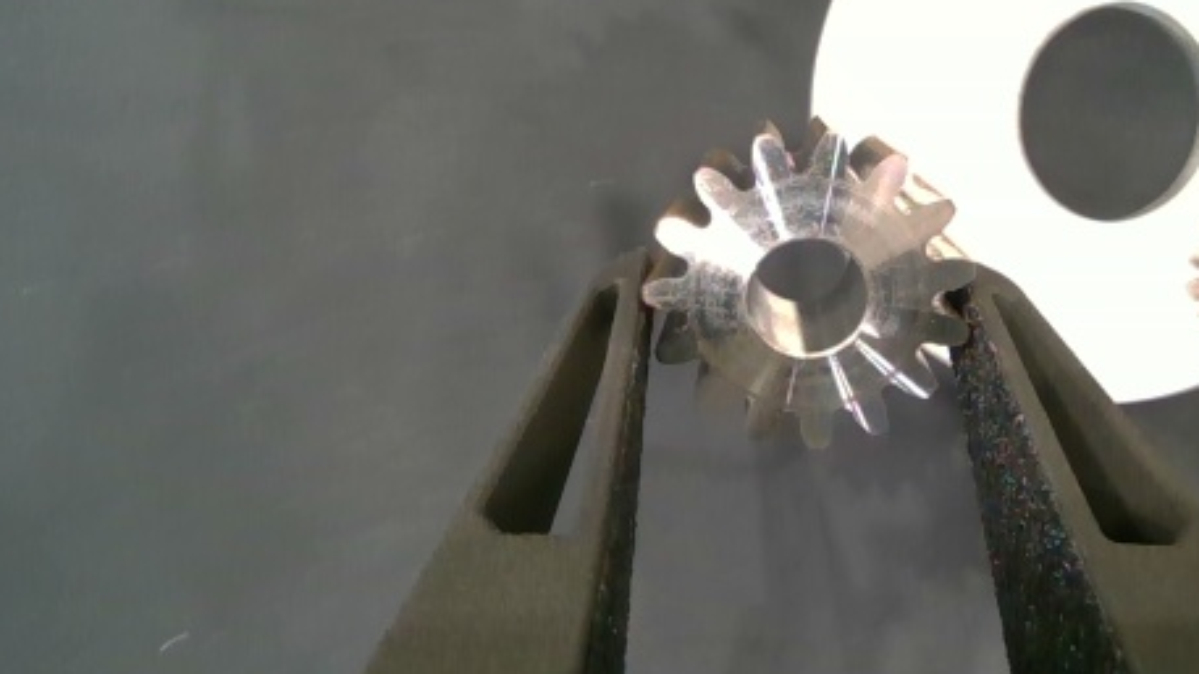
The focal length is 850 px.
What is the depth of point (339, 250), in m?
0.20
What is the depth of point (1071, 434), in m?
0.10
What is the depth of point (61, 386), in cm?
20.5
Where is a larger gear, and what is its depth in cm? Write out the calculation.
Location: (793, 326)
Edges: (698, 193), (932, 375)
Span in the image = sqrt((932 - 698)^2 + (375 - 193)^2) = 296 px
True span ≈ 4.0 cm
Distance = focal length * true span / span in the image = 850 * 4.0 / 296 = 11.5 cm
